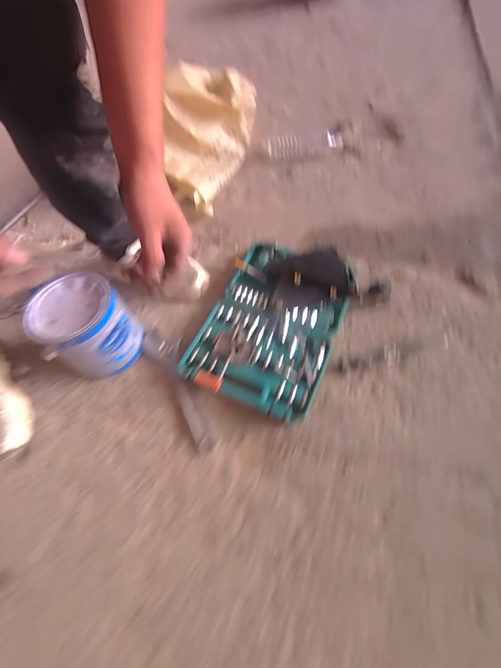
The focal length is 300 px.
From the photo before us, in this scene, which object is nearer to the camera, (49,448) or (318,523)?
(318,523)

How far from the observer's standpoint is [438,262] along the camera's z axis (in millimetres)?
763

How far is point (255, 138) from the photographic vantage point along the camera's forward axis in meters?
1.052

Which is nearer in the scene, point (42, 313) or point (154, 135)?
point (154, 135)

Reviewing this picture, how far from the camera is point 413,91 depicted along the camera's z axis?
109.4 cm

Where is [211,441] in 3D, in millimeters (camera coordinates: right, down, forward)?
(-70, 197, 550)

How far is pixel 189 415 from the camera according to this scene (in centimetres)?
57.4

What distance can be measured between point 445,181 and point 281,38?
3.702 feet

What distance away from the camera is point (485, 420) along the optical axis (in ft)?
1.844

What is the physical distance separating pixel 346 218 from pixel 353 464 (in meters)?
0.648

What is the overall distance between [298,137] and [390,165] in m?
0.319

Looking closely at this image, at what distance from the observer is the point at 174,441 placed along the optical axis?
0.556 meters

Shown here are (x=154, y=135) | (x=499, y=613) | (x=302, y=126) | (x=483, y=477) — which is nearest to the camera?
(x=154, y=135)

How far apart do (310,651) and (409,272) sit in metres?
0.736

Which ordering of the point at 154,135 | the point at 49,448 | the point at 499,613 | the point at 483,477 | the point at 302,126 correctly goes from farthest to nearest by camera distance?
the point at 302,126 > the point at 49,448 > the point at 483,477 > the point at 499,613 > the point at 154,135

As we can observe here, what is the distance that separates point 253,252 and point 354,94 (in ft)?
2.999

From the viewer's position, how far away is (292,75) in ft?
4.270

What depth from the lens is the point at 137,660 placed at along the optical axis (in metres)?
0.415

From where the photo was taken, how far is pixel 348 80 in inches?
47.92

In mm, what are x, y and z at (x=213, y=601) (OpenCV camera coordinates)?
(-55, 397, 448)

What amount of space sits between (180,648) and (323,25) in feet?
7.095

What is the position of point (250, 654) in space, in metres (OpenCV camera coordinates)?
(0.000, 0.443, 0.417)

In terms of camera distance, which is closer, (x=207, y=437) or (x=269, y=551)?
(x=269, y=551)
